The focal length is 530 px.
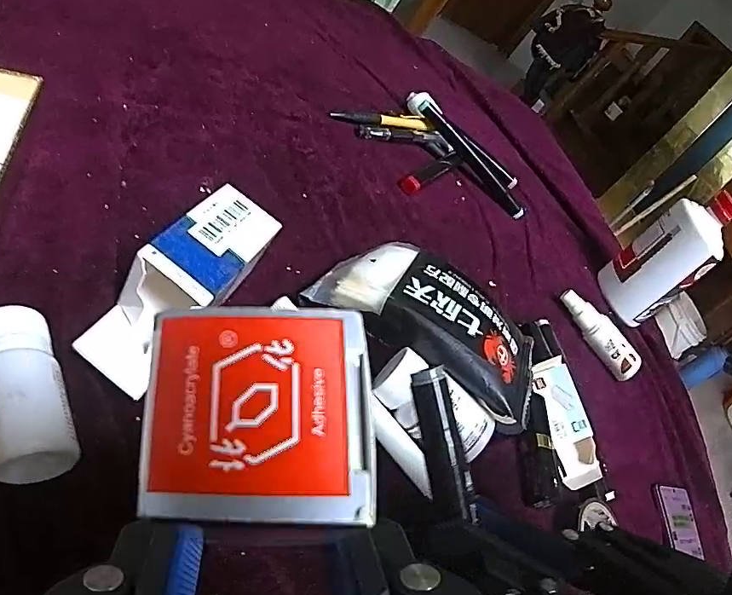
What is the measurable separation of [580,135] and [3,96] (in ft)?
12.068

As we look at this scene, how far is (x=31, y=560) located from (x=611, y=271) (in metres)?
0.583

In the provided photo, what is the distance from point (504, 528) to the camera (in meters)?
0.188

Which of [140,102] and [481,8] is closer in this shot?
[140,102]

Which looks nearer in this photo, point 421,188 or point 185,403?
point 185,403

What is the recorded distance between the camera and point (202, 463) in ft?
0.278

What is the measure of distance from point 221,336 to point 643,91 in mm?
4048

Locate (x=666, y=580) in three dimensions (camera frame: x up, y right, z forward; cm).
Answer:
(-10.8, 13.0, 16.5)

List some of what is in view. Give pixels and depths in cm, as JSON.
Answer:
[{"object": "adhesive box", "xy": [256, 420], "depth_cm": 8.9}, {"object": "gold-rimmed tray", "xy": [21, 96], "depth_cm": 19.6}]

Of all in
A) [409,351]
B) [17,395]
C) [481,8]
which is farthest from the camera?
[481,8]

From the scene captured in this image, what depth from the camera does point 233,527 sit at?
0.278 ft

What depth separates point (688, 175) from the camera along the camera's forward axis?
1.949 m

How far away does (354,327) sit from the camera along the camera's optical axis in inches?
3.96

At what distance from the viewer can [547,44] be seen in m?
2.900

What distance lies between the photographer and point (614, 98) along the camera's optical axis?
3.347 m

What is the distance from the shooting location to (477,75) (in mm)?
784

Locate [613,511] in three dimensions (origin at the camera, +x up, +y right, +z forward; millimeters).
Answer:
(-152, 194, 342)

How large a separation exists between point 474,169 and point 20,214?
406mm
